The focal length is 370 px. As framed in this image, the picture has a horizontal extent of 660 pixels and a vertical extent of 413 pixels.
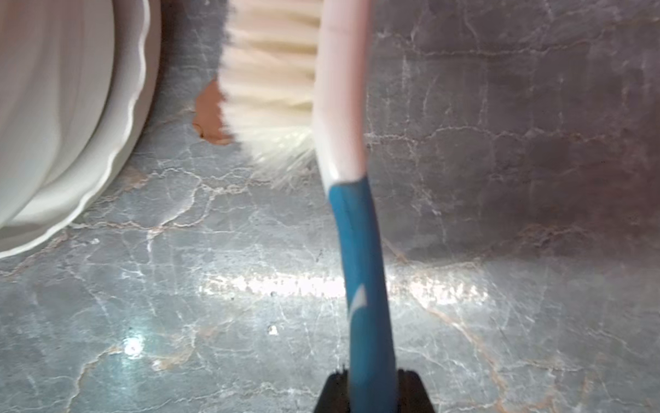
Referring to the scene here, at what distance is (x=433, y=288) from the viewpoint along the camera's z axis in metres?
0.166

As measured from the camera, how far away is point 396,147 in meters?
0.159

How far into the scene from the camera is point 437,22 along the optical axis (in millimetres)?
146

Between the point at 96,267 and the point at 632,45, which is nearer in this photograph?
the point at 632,45

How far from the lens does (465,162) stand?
0.503 ft

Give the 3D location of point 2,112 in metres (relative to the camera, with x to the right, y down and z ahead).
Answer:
(-0.108, -0.030, 0.133)

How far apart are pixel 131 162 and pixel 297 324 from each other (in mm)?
109

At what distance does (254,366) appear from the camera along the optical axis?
0.194m

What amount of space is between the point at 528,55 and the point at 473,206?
0.204ft

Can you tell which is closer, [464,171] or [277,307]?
[464,171]

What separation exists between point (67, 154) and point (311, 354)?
135 millimetres

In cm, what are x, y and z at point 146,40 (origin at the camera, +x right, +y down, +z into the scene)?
(-7.8, -6.8, 16.6)

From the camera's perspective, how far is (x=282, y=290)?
0.184m

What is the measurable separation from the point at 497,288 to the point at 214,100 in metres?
0.152

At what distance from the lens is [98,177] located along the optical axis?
184mm

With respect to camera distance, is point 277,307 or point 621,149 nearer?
point 621,149

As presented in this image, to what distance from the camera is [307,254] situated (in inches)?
6.99

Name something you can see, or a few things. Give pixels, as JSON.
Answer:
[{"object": "brush", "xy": [344, 33]}]
